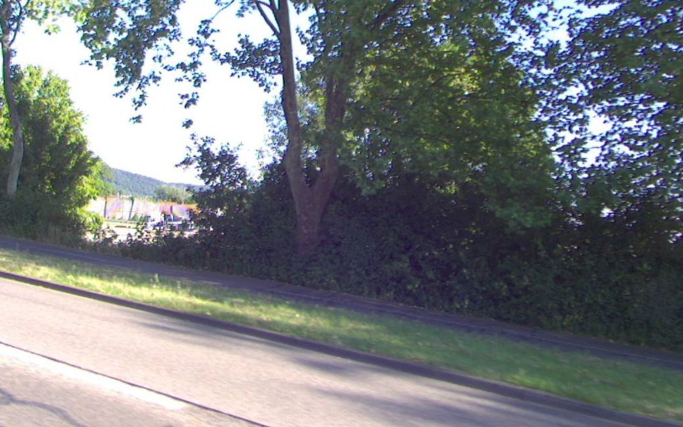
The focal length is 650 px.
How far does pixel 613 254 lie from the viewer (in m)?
15.9

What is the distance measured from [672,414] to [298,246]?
1181 cm

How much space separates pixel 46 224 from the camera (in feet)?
69.6

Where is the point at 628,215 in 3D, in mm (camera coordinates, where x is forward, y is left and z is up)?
(16385, -6809, -66)

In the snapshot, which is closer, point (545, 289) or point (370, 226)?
point (545, 289)

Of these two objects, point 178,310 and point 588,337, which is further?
point 588,337

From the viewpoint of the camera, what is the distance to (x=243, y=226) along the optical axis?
19.1 m

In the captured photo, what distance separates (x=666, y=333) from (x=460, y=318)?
439cm

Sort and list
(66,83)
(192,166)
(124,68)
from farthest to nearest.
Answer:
(66,83)
(192,166)
(124,68)

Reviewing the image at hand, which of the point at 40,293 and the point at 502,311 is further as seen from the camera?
the point at 502,311

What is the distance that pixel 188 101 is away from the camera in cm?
1728

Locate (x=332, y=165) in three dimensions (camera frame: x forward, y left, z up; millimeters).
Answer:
(18482, 288, 1284)

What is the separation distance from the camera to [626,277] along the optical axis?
15.6m

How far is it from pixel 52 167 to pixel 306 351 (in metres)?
20.0

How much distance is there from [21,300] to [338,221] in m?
9.93

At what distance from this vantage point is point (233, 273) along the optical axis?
18.3m

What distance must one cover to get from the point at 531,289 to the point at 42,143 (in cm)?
1907

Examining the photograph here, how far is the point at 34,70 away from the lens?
164 feet

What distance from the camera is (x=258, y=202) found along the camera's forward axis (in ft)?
63.9

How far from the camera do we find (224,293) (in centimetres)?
1358

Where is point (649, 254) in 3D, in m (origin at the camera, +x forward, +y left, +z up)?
(15.80, -7.05, -0.91)

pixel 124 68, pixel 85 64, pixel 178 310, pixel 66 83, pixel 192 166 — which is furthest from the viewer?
pixel 66 83

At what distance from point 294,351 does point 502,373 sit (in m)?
2.69
